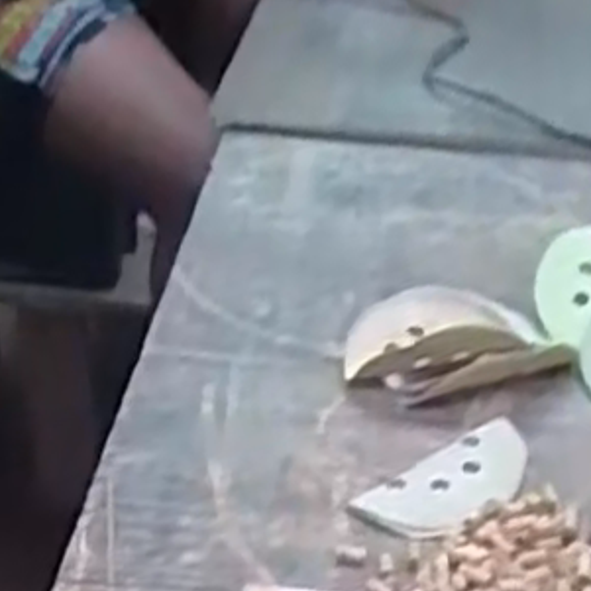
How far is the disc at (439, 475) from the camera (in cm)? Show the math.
Endpoints: (362, 519), (518, 430)
True size ≈ 10.3 cm
Size in pixels = sqrt((518 - 362)^2 + (519 - 430)^2) = 180 px
Focal length ≈ 1280 px
Depth = focal length * true size / size in pixels = 1280 * 10.3 / 180 = 73.2 cm
